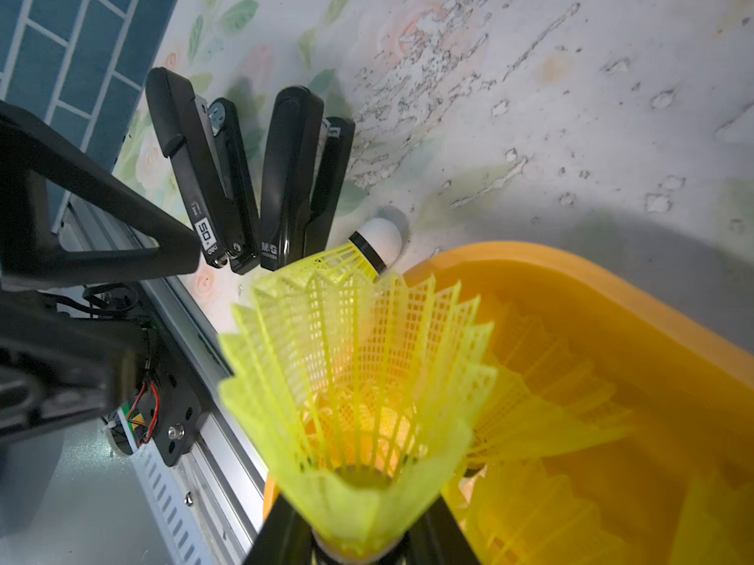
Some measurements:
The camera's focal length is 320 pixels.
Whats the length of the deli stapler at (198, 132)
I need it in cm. 15.1 centimeters
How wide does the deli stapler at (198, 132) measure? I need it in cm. 5.7 centimeters
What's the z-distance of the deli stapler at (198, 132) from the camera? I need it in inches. 9.6 inches
